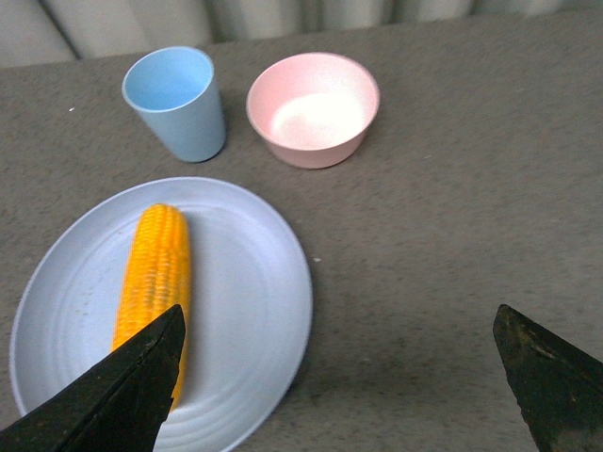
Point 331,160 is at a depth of 0.342 m.
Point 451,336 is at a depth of 0.279 m.
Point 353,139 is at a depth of 0.321 m.
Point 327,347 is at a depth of 0.282 m.
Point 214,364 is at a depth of 0.277 m.
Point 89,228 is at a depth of 0.317 m.
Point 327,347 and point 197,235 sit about 0.144 m from each other.
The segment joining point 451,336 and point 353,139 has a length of 0.176 m.
